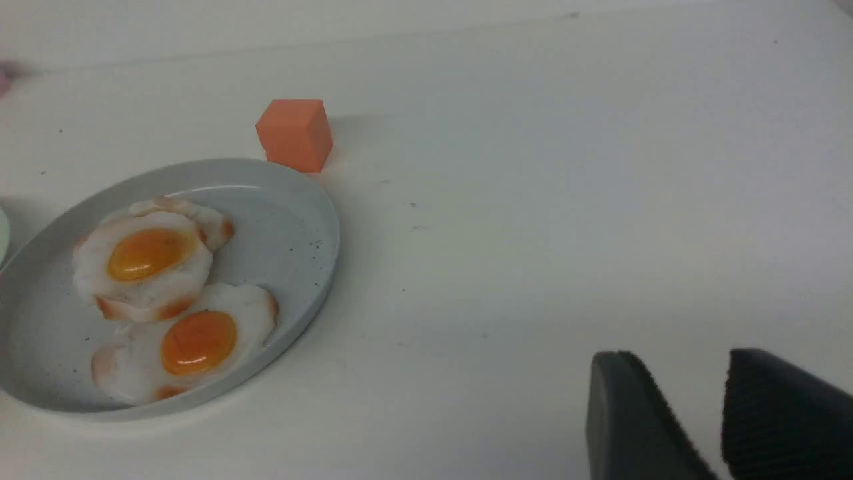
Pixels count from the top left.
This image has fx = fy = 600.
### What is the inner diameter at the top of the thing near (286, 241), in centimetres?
Approx. 17.4 centimeters

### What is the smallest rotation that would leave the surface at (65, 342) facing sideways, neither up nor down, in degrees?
Approx. 87 degrees

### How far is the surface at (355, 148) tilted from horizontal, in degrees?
Approx. 0 degrees

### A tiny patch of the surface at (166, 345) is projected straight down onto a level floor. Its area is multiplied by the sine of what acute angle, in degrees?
Approx. 73 degrees

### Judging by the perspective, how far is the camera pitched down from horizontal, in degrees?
Approx. 43 degrees

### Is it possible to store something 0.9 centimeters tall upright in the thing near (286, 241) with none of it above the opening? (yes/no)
Yes

